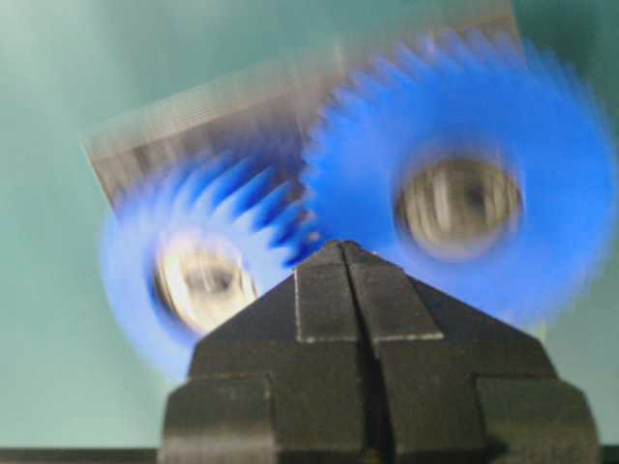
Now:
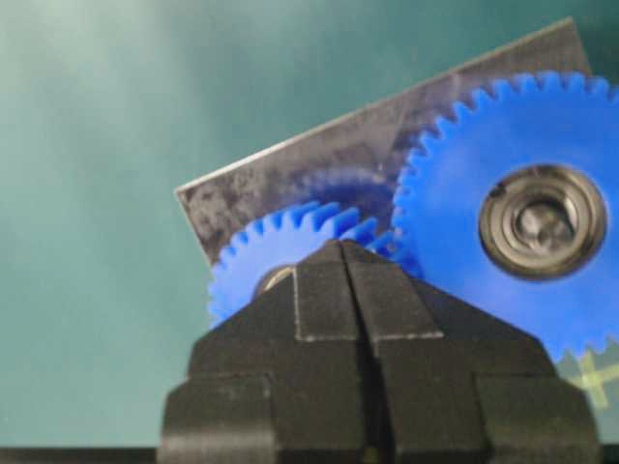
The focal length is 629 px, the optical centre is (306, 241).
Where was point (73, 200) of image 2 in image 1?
out of view
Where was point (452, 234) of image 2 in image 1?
[366, 210]
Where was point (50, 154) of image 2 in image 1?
out of view
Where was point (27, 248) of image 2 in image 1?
out of view
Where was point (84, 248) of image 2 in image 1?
out of view
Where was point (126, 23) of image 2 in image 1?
out of view
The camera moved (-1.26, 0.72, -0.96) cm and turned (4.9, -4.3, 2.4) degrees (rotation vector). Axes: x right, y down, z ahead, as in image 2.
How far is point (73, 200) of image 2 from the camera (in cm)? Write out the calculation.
Match in image 1: out of view, so can't triangulate
Estimated depth: about 26.5 cm
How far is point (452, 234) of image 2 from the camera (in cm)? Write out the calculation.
Match in image 1: (366, 210)
Lens distortion: small
Corrected for the turn = (366, 210) rotated by (-4.9, 4.3, -2.4) degrees = (414, 260)
Shift in x = 414 - 452 = -38 px
Pixels from centre = 414 - 306 = 108 px
Depth = (focal length * move right - pixels from centre * move ahead) / shift = (629 * (-1.26) - 108 * (-0.96)) / (-38) = (-792.54 - (-103.68)) / (-38) = -688.86 / (-38) = 18.1 cm
